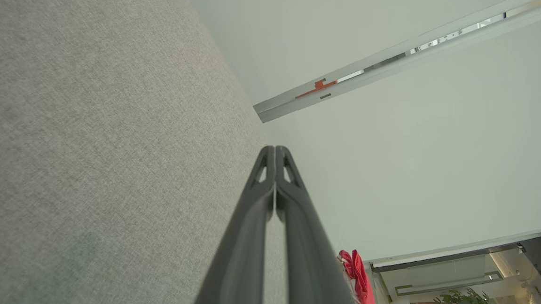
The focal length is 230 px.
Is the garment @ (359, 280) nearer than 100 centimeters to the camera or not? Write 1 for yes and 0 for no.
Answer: 1
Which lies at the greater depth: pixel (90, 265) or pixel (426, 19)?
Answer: Pixel (426, 19) is deeper.
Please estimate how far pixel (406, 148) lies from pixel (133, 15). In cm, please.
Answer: About 87.3 centimeters apart.
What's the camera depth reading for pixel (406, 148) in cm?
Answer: 81.6 centimeters from the camera.
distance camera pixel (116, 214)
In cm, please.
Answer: About 16.0 centimeters from the camera.
